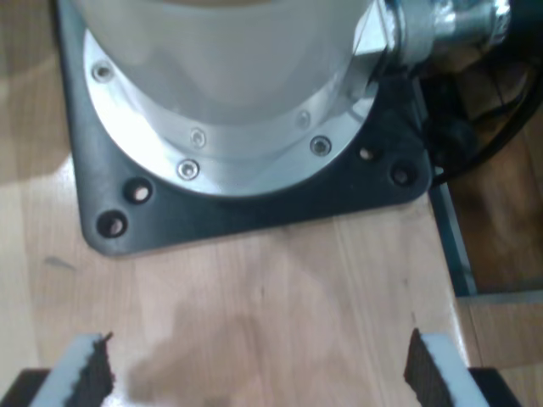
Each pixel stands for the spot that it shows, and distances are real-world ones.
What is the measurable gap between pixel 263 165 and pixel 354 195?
0.048m

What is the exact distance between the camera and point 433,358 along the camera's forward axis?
0.112m

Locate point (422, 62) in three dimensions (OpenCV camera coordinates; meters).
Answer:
(0.055, -0.053, 0.190)

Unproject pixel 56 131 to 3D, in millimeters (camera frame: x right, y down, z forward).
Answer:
(-92, -32, 221)

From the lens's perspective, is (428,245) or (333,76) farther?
(428,245)

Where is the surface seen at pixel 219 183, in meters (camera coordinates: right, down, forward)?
(-0.020, -0.009, 0.199)

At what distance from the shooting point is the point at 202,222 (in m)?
0.212

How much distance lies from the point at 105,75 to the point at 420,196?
0.452 ft

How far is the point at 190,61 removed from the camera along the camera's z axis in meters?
0.110

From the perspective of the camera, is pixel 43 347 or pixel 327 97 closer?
pixel 327 97

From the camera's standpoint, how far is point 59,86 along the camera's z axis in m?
0.225

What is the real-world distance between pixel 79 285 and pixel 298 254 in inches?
3.53

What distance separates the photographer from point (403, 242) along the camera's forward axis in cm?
21.8

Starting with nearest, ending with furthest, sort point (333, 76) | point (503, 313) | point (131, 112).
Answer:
point (333, 76)
point (131, 112)
point (503, 313)

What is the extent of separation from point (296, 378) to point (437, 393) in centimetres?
10.8

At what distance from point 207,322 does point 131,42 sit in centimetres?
12.9

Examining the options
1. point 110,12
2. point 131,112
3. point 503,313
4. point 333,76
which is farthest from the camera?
point 503,313

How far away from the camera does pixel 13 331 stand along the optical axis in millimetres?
207

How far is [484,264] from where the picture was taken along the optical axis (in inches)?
38.48

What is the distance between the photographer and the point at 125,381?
0.674ft

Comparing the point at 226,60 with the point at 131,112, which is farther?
the point at 131,112

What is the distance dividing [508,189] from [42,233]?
95.4 cm

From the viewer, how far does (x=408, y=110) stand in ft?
0.723
